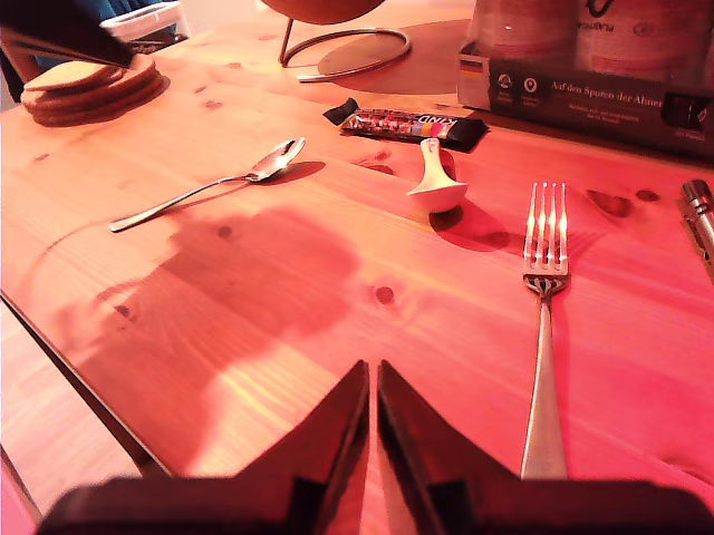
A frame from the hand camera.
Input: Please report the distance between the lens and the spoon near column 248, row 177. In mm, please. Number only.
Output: 483
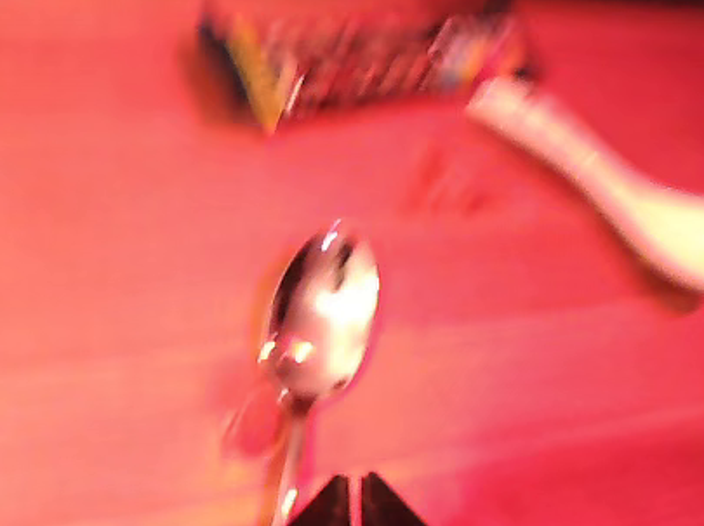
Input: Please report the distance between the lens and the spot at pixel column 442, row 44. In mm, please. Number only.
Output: 354
